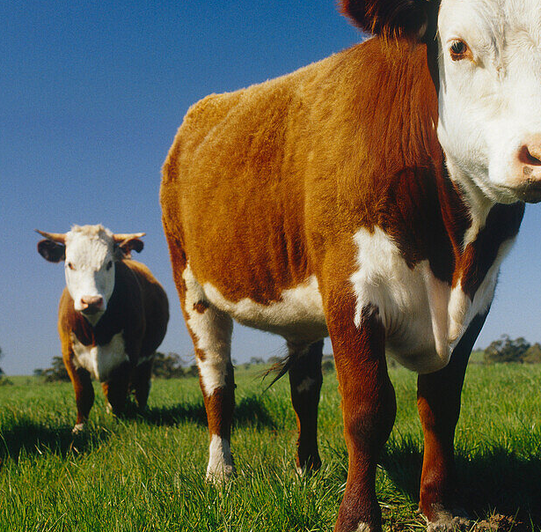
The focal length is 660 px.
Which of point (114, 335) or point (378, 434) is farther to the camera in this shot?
point (114, 335)

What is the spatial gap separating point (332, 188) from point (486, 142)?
2.82 ft

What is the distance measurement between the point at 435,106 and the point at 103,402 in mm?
8536

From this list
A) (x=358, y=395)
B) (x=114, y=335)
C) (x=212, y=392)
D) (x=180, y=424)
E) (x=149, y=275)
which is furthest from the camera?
(x=149, y=275)

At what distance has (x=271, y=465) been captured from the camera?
4529 mm

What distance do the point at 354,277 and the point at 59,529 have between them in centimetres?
179

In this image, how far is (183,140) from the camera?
5.53 metres

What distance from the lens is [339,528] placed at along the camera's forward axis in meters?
3.01

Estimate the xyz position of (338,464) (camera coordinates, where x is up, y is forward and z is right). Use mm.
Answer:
(-1151, 4060, 400)

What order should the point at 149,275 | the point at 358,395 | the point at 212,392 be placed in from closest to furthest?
the point at 358,395 → the point at 212,392 → the point at 149,275

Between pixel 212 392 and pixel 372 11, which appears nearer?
pixel 372 11

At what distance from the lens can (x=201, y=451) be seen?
5288 mm

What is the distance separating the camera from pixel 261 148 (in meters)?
4.17

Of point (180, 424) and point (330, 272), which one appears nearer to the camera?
point (330, 272)

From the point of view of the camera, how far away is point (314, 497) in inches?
136

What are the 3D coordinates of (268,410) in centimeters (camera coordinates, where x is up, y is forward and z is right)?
(-151, 729, -2)

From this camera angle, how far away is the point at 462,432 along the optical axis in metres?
4.92

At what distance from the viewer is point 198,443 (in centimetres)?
571

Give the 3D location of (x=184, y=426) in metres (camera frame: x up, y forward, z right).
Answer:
(-1.53, 6.64, -0.83)

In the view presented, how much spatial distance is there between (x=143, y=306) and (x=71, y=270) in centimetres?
171

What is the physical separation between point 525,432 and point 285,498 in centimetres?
210

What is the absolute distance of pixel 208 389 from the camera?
5.12 metres

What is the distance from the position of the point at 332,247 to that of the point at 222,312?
211cm
